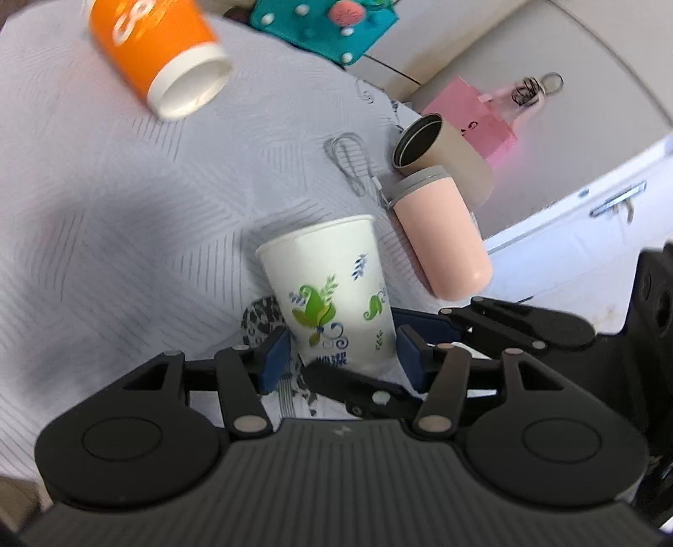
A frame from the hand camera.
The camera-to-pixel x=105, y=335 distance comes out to 11 cm.
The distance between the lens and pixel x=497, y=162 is 77 cm.
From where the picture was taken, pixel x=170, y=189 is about 16 cm away.
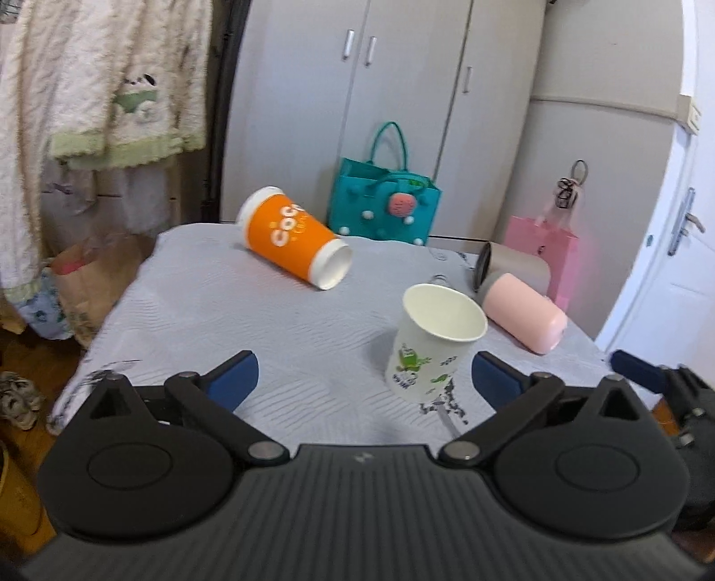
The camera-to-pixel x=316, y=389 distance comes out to 25 cm.
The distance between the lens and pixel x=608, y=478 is 4 cm.
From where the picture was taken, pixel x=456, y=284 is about 48 cm away.
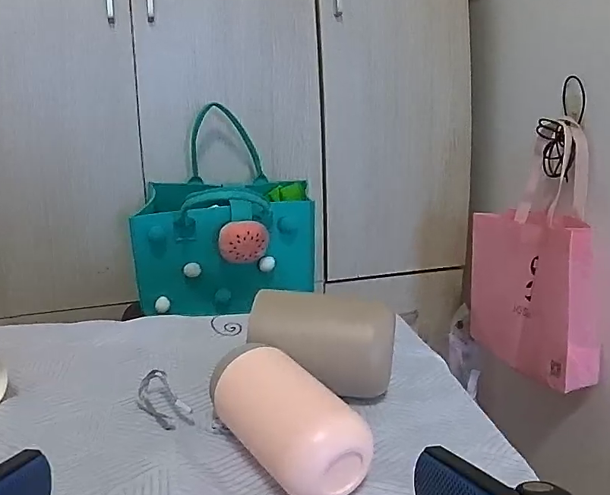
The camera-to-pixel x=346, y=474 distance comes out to 29 cm.
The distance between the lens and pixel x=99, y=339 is 50 cm.
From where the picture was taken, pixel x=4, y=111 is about 91 cm away.
